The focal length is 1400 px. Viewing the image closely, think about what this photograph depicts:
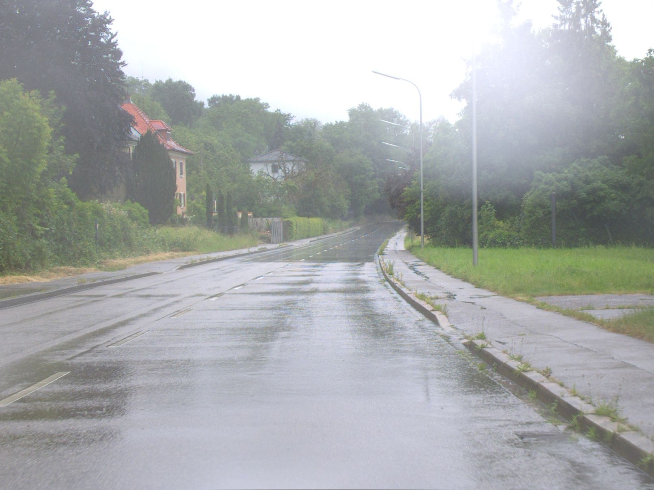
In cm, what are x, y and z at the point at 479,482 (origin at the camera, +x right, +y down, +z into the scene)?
(94, 145, 865)

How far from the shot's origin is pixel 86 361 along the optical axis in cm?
1582

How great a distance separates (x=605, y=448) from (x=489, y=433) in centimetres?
96

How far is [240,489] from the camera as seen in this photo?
8309mm

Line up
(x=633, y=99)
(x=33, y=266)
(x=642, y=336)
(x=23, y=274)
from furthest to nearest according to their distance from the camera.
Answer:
1. (x=633, y=99)
2. (x=33, y=266)
3. (x=23, y=274)
4. (x=642, y=336)

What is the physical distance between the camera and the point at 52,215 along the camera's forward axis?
46.3 metres

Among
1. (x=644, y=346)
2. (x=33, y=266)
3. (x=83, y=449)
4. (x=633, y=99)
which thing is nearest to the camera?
(x=83, y=449)

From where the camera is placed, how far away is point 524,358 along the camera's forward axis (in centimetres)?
1488

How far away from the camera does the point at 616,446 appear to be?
31.1 feet

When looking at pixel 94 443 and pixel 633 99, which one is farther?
pixel 633 99

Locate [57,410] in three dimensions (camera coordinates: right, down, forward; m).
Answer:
(-2.21, 1.35, 11.48)

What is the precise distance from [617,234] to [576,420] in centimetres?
5455

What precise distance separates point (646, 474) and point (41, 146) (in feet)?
113

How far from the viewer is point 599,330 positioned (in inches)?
729

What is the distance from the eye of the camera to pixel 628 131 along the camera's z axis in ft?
230

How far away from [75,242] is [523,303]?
87.8 ft

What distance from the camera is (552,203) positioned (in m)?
64.3

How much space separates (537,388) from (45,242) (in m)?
32.7

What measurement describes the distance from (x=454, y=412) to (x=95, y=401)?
120 inches

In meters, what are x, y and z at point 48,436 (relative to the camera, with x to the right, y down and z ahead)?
(-2.09, 1.43, 10.50)

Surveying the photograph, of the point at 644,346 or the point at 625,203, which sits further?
the point at 625,203

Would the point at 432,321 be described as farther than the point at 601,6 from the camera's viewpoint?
No

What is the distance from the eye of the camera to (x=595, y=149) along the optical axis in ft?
244
